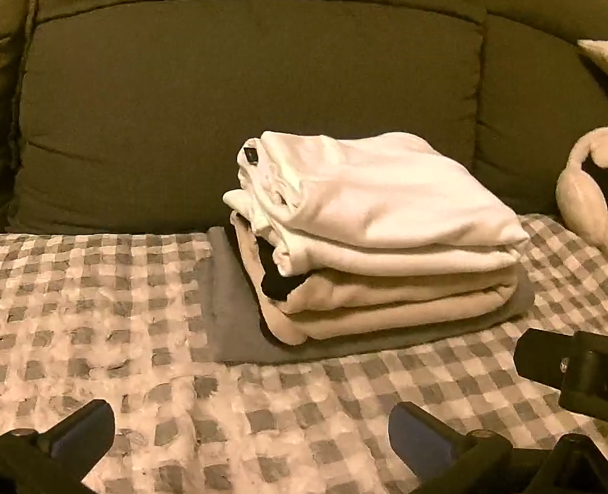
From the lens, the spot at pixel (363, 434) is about 23.0cm away.
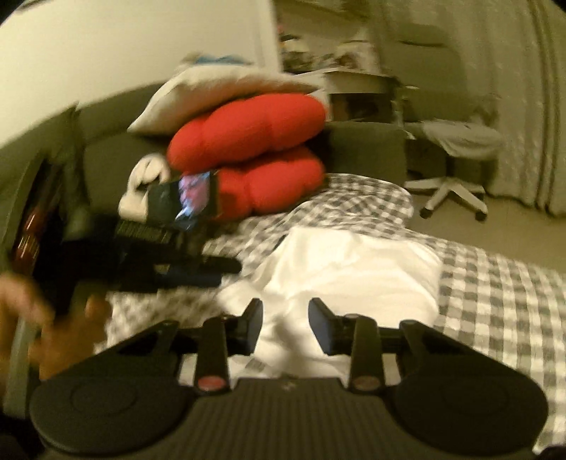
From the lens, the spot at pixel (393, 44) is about 117.5cm away.
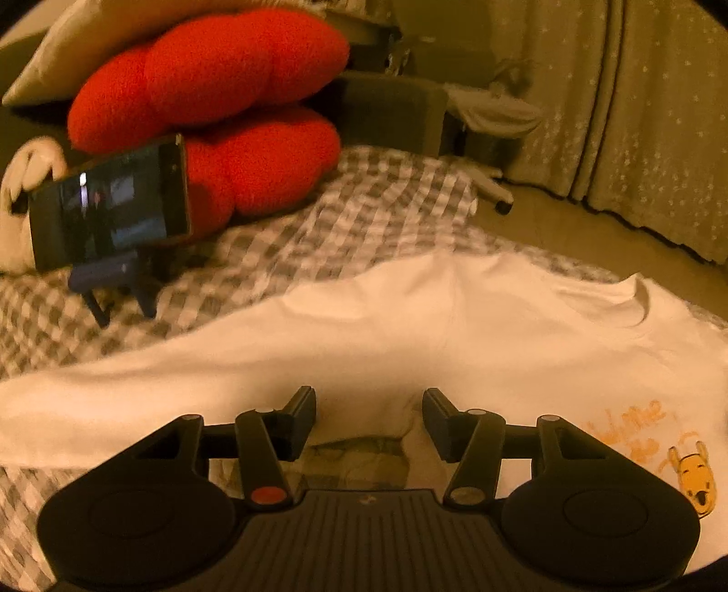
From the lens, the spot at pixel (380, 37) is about 112.3cm away.
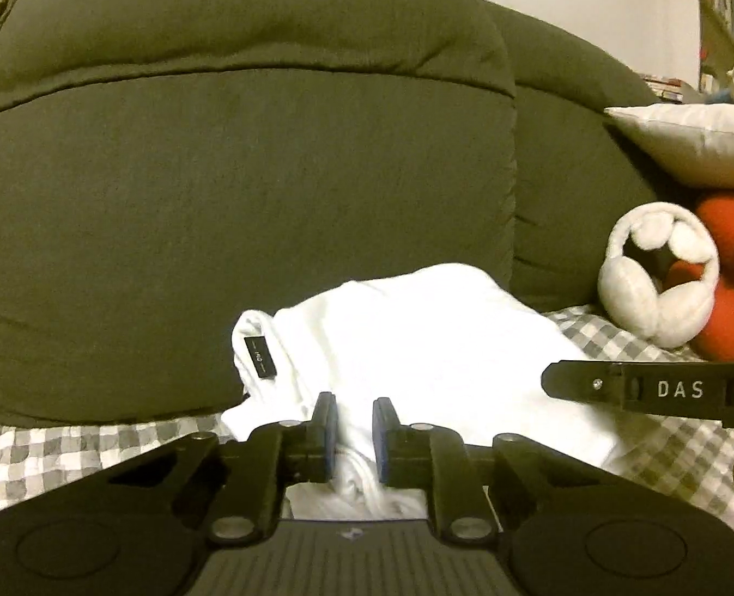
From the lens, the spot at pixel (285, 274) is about 26.8cm away.
